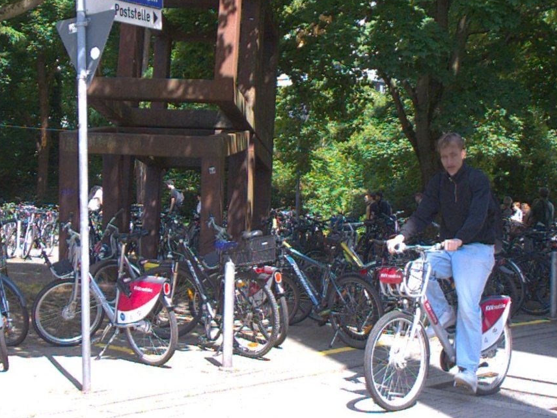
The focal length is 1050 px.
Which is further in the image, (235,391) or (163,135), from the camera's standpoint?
(163,135)

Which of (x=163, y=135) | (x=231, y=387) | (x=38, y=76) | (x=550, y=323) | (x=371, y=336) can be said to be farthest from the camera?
(x=38, y=76)

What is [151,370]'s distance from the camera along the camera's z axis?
831cm

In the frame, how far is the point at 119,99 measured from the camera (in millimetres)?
14432

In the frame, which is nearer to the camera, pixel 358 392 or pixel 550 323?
pixel 358 392

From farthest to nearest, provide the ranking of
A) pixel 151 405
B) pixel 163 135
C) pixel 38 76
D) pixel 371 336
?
pixel 38 76 > pixel 163 135 > pixel 371 336 > pixel 151 405

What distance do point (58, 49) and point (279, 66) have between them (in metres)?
20.5

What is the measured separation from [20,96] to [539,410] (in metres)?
38.2

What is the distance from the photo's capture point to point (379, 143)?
3697 cm

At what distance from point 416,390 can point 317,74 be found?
52.4 ft

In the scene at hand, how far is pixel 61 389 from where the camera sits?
7338 mm

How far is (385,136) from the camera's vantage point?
124 ft

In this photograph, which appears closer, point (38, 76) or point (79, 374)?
point (79, 374)

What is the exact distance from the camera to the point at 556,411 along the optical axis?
24.6 ft

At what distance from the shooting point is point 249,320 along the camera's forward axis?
9124mm

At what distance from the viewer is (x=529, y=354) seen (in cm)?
1014

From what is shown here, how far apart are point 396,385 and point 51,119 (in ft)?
130

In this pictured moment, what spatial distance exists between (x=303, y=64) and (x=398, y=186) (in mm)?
24279

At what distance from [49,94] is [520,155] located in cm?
1838

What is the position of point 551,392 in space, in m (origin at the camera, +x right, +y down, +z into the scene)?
(2.08, 1.34, 8.24)

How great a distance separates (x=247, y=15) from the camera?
16107 millimetres

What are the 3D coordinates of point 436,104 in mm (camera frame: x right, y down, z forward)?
(2612, -1652, 17628)

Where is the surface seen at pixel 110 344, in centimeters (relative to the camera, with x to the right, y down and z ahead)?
(-144, 110, 894)
